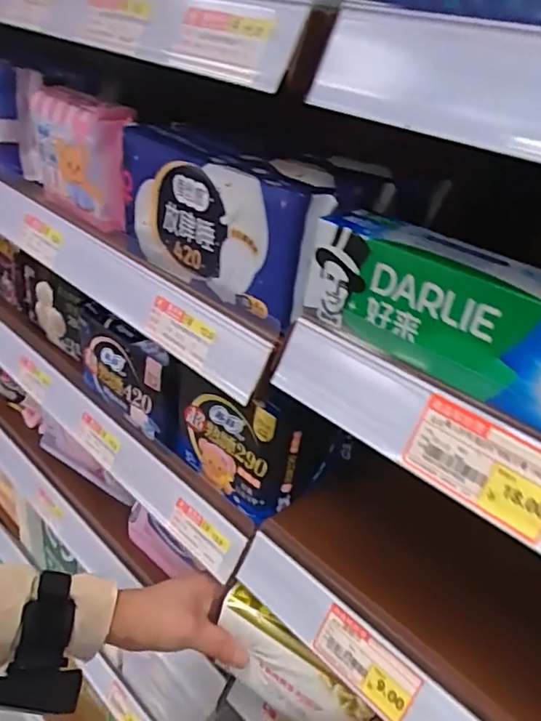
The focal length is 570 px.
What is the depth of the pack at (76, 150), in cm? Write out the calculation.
Edges: (83, 93), (84, 221)
True size ≈ 10.7 cm
Size in the image = √((84 - 83)² + (221 - 93)²) = 128 px
Depth = focal length · true size / size in the image = 570 · 10.7 / 128 = 47.6 cm
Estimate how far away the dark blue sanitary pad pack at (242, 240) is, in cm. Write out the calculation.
Edges: (124, 181), (309, 261)
True size ≈ 14.1 cm
Size in the image = √((309 - 124)² + (261 - 181)²) = 202 px
Depth = focal length · true size / size in the image = 570 · 14.1 / 202 = 39.8 cm
